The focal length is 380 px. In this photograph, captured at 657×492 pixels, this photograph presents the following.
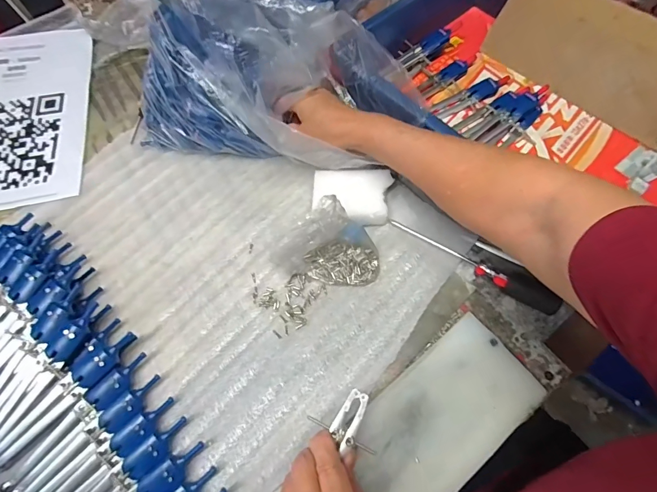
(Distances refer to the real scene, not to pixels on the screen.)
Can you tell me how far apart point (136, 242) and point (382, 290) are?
10.69 inches

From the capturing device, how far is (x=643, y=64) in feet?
1.396

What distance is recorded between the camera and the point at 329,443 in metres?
0.287

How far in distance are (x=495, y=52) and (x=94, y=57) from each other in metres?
0.558

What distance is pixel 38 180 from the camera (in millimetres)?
456

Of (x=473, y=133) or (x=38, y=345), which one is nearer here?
(x=38, y=345)

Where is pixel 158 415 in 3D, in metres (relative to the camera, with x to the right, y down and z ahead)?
(-0.148, 0.147, 0.331)

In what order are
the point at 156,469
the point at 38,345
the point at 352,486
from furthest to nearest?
the point at 38,345 > the point at 156,469 > the point at 352,486

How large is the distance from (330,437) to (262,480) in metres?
0.077

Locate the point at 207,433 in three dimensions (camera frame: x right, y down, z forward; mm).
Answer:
(-106, 164, 333)

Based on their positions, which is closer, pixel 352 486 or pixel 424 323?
pixel 352 486

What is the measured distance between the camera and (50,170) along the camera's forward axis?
462 mm

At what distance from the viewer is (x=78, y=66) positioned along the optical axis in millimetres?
529

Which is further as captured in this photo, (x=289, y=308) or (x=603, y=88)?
(x=603, y=88)

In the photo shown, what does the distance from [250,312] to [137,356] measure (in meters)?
0.109

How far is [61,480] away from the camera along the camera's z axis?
0.315 m

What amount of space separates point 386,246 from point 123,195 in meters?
0.311

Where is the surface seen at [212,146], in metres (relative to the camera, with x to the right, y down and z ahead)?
(-0.133, -0.114, 0.435)

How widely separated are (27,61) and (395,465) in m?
0.690

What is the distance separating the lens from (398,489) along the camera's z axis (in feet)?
0.993

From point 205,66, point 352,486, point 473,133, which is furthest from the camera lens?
point 473,133

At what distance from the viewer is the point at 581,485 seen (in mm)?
205

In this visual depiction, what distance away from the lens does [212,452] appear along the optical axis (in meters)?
0.327
